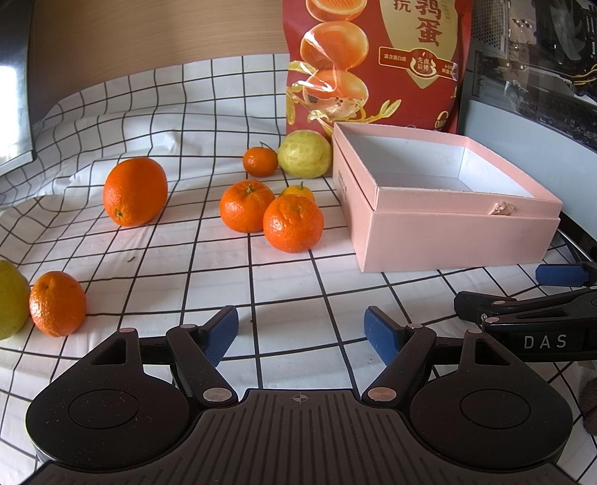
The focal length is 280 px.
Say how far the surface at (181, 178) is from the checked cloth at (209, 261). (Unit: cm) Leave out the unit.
19.8
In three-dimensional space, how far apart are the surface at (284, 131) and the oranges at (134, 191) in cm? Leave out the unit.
25.6
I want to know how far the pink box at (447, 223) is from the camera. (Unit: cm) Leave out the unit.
17.1
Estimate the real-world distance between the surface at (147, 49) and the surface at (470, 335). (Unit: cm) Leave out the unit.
50.7
